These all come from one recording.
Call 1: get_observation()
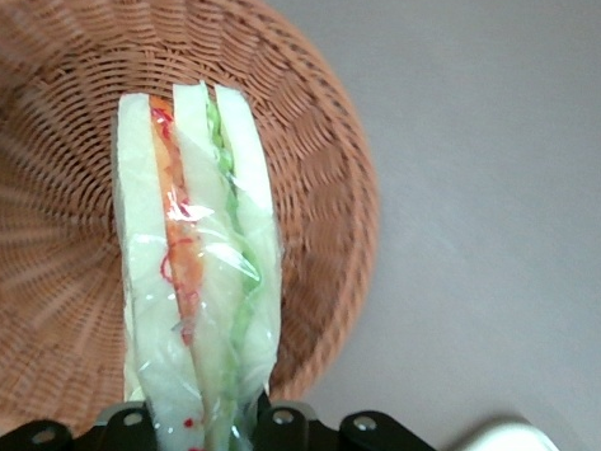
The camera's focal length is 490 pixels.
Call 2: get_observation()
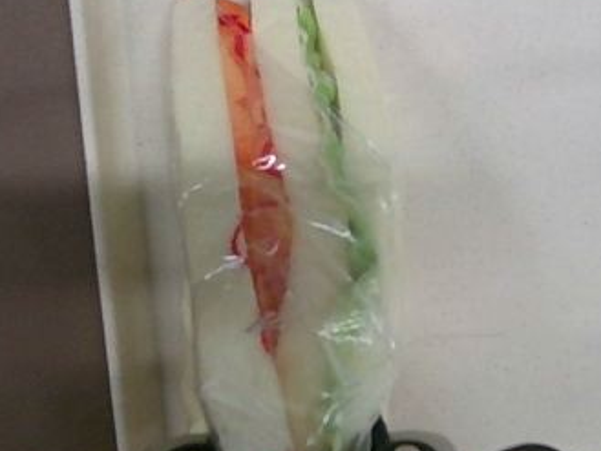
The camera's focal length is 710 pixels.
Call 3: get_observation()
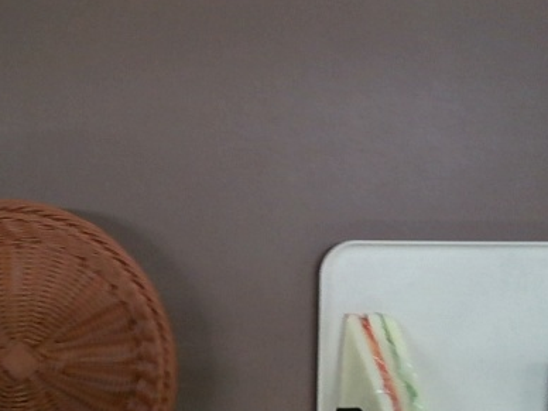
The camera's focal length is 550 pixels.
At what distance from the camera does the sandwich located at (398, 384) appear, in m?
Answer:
0.487
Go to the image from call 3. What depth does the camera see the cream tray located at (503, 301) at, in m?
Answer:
0.550
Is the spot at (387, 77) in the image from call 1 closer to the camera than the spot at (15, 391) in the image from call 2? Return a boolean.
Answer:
false
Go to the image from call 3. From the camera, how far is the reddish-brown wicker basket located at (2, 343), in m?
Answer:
0.491
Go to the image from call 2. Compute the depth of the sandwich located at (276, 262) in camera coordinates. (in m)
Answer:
0.131
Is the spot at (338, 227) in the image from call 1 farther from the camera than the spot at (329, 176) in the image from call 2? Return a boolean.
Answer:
true
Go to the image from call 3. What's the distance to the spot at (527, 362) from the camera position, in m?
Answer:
0.552
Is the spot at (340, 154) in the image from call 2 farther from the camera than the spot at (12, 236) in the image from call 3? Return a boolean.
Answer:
false
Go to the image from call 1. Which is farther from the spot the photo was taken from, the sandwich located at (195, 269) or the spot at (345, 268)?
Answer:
spot at (345, 268)
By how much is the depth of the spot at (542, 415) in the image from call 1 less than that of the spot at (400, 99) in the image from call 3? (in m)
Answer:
0.165
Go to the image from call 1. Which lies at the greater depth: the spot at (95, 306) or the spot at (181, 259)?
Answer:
spot at (95, 306)
